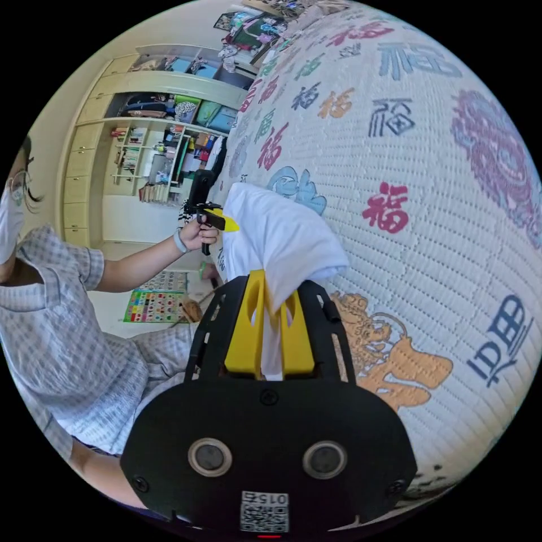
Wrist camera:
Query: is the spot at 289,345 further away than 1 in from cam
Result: yep
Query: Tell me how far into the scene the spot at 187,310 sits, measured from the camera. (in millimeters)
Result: 1236 mm
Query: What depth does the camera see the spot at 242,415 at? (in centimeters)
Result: 3.9 cm
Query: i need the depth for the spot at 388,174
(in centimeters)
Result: 11.3 cm
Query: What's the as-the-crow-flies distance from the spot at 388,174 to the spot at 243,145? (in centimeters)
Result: 55.5 cm
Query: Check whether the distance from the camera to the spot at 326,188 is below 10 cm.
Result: nope
